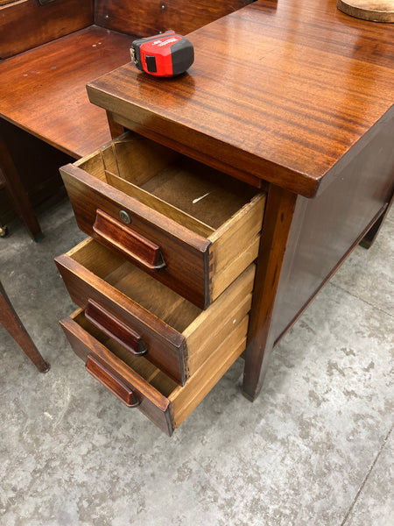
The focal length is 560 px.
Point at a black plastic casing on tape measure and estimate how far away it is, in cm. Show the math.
Location: (163, 54)
Edge pixels: (131, 54), (193, 53)
Size in pixels = √((193 − 131)² + (54 − 53)²) = 62 px
Real size ≈ 10.1 cm
Distance from the camera = focal length × real size ÷ size in pixels = 560 × 10.1 ÷ 62 = 91.2 cm
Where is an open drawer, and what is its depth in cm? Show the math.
Location: (167, 215)
Edge pixels: (66, 166), (253, 259)
Size in pixels = √((253 − 66)² + (259 − 166)²) = 209 px
Real size ≈ 34.2 cm
Distance from the camera = focal length × real size ÷ size in pixels = 560 × 34.2 ÷ 209 = 91.6 cm
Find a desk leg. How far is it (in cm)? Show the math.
Location: (267, 287)
Edge pixels: (249, 399), (281, 188)
Size in pixels = √((281 − 249)² + (399 − 188)²) = 213 px
Real size ≈ 36.9 cm
Distance from the camera = focal length × real size ÷ size in pixels = 560 × 36.9 ÷ 213 = 97.0 cm
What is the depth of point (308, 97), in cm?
88.0
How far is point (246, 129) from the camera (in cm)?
83.4
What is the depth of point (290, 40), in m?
1.026
